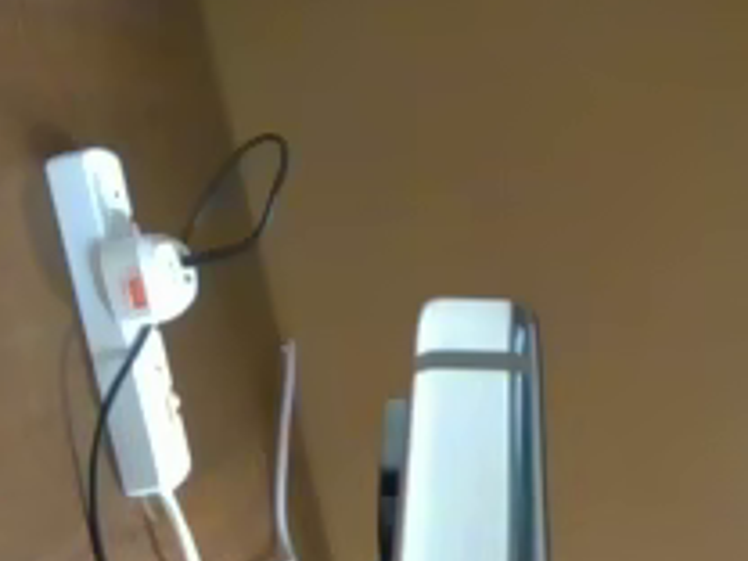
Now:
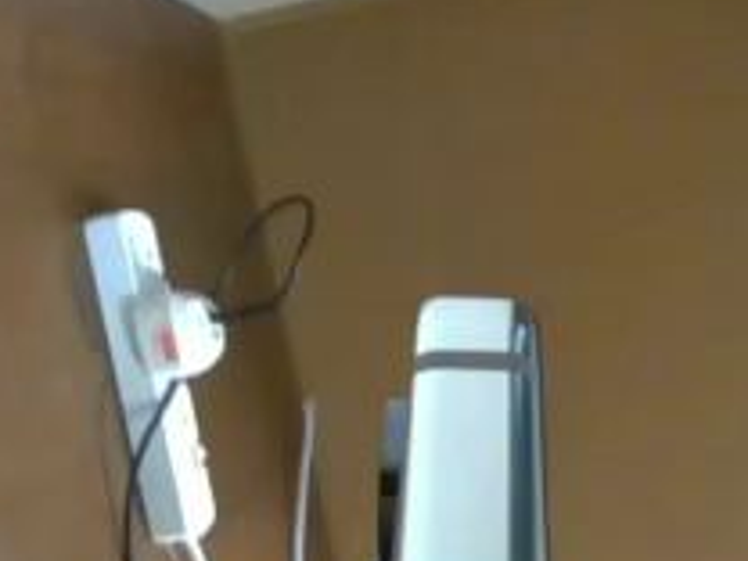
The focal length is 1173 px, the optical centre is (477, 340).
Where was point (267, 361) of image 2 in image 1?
[244, 303]
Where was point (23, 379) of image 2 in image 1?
out of view
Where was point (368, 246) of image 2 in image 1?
[348, 183]
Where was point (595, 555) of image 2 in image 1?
[583, 498]
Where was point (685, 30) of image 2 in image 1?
out of view
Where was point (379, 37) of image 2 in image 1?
out of view
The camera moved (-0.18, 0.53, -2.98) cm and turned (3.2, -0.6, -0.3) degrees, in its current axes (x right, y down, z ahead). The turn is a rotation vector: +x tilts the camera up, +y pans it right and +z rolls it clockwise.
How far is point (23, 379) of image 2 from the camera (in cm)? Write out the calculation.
Match in image 1: out of view, so can't triangulate
Depth by eye ≈ 59.3 cm
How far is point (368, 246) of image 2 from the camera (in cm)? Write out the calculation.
Match in image 1: (348, 183)
Lens distortion: small
Corrected for the turn = (348, 183) rotated by (-3.2, 0.6, 0.3) degrees = (362, 249)
Shift in x = 362 - 368 = -6 px, too small to triangulate
Depth by eye ≈ 108.6 cm
